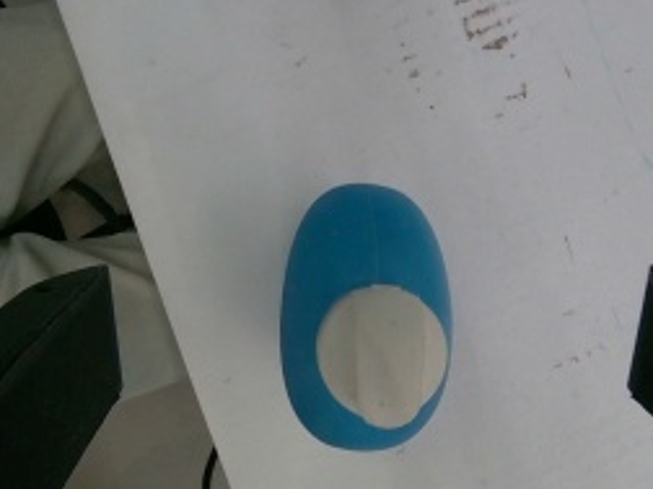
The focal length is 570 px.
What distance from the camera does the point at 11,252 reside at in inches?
18.10

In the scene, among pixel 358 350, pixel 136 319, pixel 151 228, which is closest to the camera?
pixel 358 350

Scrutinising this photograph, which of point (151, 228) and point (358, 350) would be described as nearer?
point (358, 350)

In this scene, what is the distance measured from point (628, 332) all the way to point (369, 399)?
0.272m

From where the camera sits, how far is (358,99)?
1.101ft

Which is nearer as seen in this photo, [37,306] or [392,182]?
[37,306]

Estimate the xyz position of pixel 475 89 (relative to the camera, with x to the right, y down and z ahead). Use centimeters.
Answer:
(9.0, -9.3, 34.1)

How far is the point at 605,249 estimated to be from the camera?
342mm

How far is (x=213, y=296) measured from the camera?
32.5cm

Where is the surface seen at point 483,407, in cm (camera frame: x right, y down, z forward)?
(9.3, 9.7, 33.2)

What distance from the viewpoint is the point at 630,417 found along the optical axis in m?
0.337

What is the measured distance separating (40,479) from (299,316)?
0.308ft

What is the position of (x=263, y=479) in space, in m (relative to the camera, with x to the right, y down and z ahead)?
(-0.037, 0.136, 0.322)

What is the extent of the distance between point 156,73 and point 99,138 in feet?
0.614

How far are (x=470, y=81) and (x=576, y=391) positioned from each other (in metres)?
0.197

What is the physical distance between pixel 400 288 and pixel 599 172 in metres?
0.251

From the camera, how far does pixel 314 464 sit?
0.324m

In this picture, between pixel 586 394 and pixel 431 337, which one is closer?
pixel 431 337

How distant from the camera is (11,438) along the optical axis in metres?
0.066

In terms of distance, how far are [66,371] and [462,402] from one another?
28.8 cm

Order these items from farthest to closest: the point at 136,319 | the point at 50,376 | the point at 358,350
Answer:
1. the point at 136,319
2. the point at 358,350
3. the point at 50,376

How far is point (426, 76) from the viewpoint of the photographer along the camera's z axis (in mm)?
339

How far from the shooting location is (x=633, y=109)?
34.7 cm
